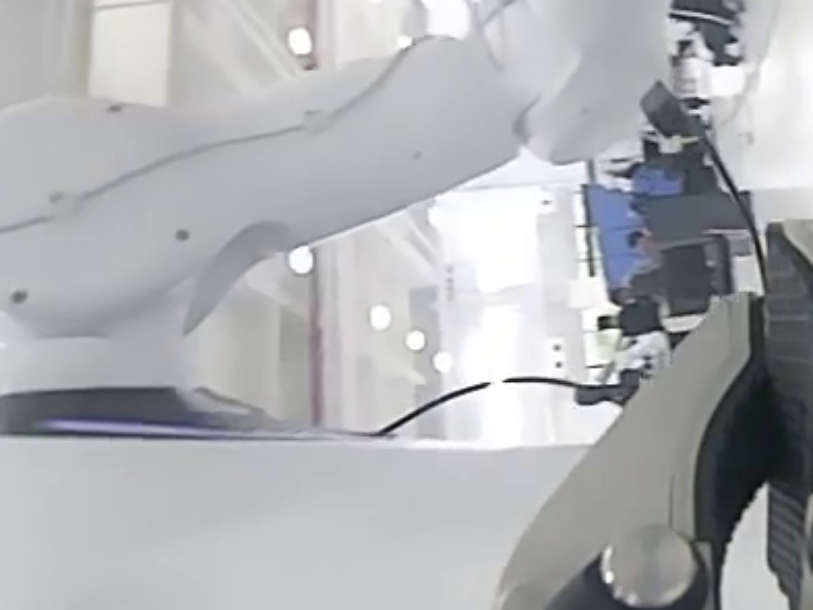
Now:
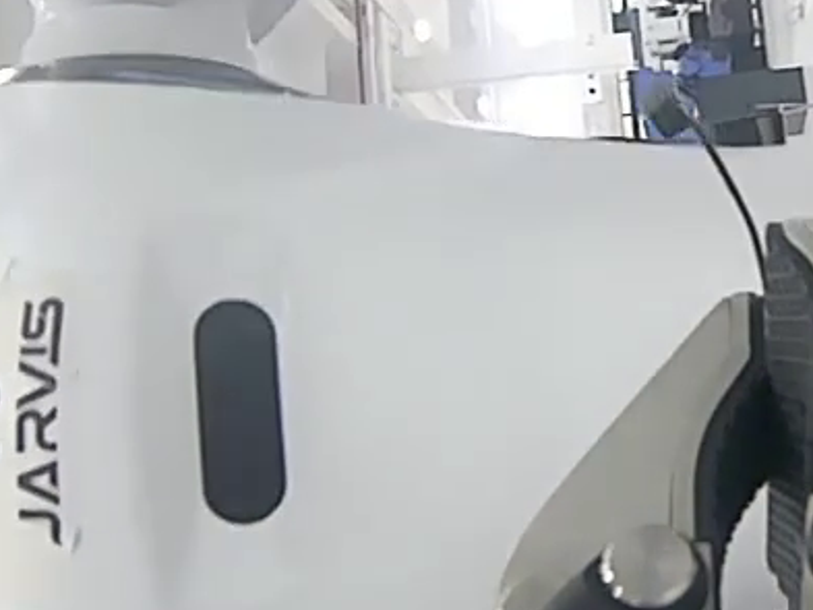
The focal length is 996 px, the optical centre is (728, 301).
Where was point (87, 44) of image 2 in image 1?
[30, 380]
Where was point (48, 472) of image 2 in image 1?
out of view
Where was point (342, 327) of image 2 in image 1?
out of view
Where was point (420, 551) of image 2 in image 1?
out of view
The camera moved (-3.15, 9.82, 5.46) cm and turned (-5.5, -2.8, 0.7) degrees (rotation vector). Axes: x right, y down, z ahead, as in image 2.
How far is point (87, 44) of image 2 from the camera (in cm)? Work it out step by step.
In image 1: (30, 380)
Lens distortion: too large to triangulate
Estimated depth ≈ 38.2 cm
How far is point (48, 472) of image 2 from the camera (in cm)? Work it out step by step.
In image 1: out of view, so can't triangulate
Estimated depth ≈ 28.6 cm
